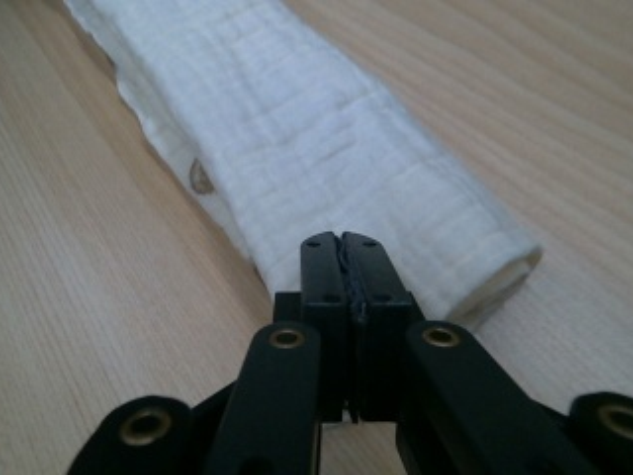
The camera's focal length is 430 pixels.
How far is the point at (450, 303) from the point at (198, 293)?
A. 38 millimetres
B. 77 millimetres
B. 77 millimetres
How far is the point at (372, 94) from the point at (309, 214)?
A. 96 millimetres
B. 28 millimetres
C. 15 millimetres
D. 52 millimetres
D. 52 millimetres
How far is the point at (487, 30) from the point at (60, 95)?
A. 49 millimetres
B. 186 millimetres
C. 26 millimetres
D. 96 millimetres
B. 186 millimetres
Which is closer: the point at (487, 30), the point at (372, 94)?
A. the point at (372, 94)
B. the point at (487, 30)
A. the point at (372, 94)
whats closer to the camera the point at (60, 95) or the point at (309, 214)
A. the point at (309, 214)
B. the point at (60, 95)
A. the point at (309, 214)
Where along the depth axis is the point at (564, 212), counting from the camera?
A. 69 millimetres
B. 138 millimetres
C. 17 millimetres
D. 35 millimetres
B. 138 millimetres
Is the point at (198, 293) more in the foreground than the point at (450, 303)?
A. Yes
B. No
B. No
